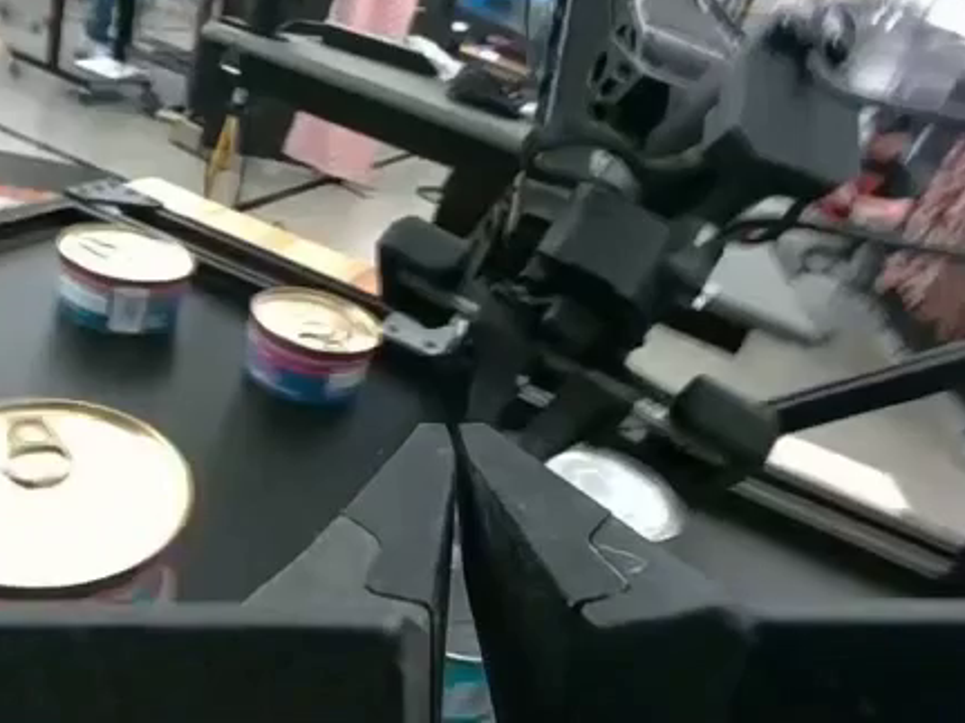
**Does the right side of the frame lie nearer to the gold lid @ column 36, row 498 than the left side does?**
no

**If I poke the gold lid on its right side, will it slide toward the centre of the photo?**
no

